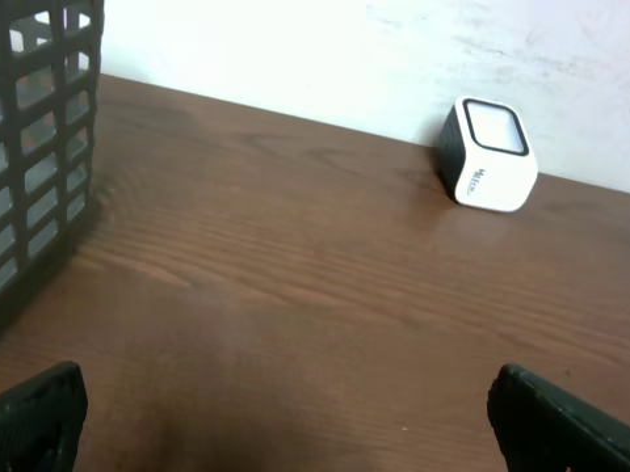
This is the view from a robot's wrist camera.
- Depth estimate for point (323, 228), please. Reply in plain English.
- Looks like 15.7 in.
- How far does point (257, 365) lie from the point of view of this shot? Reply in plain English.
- That's 10.5 in.
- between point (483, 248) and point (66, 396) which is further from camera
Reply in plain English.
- Farther: point (483, 248)
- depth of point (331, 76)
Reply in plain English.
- Somewhere near 22.0 in.
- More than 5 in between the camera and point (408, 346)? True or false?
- True
